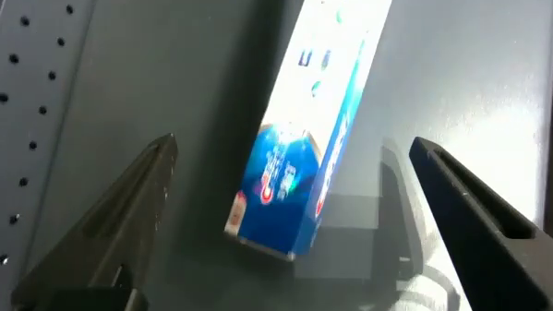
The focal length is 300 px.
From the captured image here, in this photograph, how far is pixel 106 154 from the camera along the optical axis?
0.653 feet

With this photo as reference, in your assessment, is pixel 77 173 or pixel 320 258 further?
pixel 77 173

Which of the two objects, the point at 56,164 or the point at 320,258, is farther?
the point at 56,164

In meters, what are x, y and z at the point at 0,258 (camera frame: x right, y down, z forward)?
(-0.171, 0.064, 0.185)

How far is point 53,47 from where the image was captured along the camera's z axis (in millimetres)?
196

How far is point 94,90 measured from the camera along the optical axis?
208 mm

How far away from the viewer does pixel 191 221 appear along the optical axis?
17.5cm

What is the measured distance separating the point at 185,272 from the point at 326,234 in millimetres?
82

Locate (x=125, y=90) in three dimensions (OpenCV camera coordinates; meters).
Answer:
(-0.103, -0.044, 0.205)

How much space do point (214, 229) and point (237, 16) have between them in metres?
0.131

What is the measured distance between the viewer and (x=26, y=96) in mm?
186

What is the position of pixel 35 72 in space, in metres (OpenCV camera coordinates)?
(-0.151, -0.052, 0.188)

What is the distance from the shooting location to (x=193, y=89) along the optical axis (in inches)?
7.52

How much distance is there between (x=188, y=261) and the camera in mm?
170

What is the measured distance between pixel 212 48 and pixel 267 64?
38mm

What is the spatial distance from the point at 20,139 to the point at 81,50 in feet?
0.238

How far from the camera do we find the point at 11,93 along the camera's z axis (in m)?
0.179

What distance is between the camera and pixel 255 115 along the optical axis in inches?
7.06

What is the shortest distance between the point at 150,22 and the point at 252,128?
0.110 meters
